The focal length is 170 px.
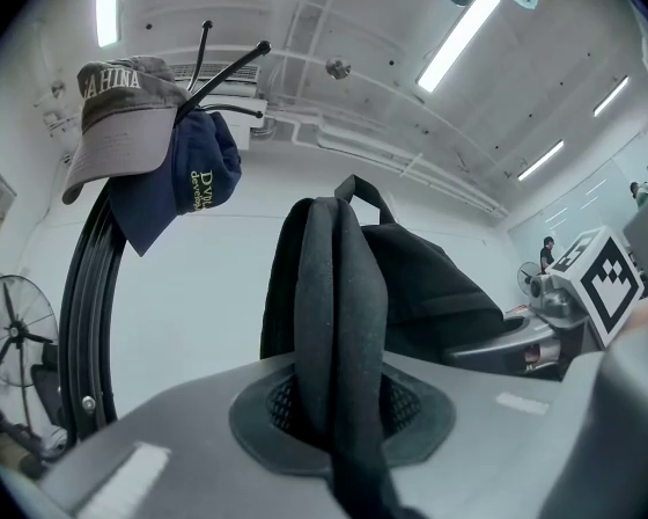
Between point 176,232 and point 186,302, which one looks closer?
point 186,302

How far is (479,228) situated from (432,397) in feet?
13.85

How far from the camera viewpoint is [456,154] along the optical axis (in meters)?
2.43

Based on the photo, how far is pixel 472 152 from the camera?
2.33m

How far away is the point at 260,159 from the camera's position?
1.69 m

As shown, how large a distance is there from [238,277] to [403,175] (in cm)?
203.0

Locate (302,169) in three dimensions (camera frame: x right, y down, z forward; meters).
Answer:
(-0.241, -0.984, 1.797)

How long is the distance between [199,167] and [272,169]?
68.97 inches

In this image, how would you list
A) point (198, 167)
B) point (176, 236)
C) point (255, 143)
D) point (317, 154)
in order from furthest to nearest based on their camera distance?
1. point (317, 154)
2. point (255, 143)
3. point (176, 236)
4. point (198, 167)

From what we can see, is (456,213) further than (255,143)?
Yes

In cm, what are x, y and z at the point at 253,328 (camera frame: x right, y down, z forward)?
(-46.2, 44.9, 106.2)

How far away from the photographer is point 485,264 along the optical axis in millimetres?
2320

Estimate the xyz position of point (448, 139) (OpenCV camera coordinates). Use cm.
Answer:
(204.9, -203.2, 218.9)

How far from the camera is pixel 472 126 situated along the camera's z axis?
6.200ft

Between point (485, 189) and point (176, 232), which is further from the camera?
point (485, 189)

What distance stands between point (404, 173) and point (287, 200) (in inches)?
54.66

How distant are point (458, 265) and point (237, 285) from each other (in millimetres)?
2572

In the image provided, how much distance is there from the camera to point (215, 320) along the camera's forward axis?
100.6 cm

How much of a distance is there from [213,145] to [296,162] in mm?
1896

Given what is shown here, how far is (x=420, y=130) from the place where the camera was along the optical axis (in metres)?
2.10

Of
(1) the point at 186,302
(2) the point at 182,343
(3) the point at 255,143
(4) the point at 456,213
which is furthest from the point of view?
(4) the point at 456,213

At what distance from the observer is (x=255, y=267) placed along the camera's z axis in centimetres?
123.3

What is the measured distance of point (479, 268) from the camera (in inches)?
86.52
